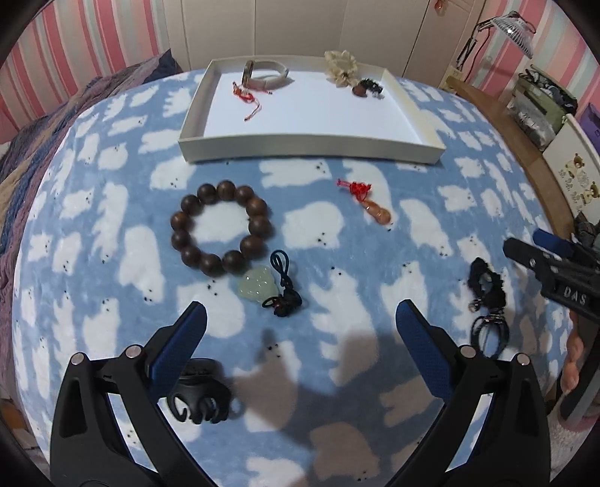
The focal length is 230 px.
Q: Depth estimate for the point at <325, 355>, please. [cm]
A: 17.0 cm
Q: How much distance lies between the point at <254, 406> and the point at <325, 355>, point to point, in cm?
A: 7.2 cm
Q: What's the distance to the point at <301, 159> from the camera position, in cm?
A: 25.2 cm
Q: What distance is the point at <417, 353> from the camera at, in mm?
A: 81 mm
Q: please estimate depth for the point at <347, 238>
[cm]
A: 21.6 cm
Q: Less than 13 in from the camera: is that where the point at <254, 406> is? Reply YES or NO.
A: YES
